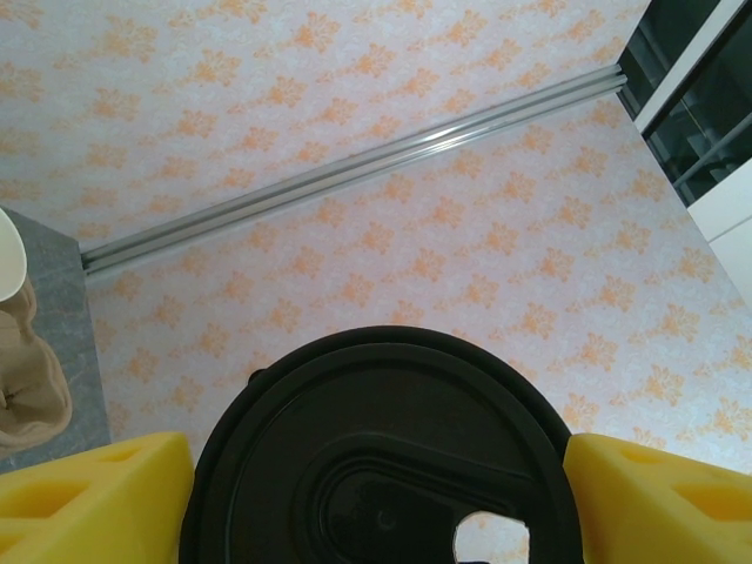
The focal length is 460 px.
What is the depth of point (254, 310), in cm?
75.5
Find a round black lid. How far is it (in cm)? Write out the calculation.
Position in the image: (354, 452)
Opposite edges: (207, 445), (565, 445)
Size in pixels = 565 - 207 = 358 px
True size: about 7.7 cm
Depth = focal length * true size / size in pixels = 460 * 7.7 / 358 = 9.9 cm
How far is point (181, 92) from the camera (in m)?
0.542
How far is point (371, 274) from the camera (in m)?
0.748
